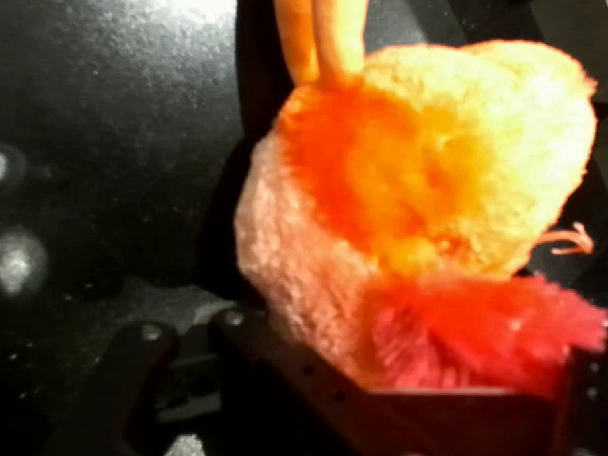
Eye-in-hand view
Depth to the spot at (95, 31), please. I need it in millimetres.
139 millimetres, roughly.
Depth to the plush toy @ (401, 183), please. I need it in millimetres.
126 millimetres, roughly.
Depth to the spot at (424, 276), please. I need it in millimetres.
124 millimetres, roughly.
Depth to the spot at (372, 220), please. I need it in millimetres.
128 millimetres, roughly.
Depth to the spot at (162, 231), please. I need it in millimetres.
156 millimetres, roughly.
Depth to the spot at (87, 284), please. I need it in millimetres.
149 millimetres, roughly.
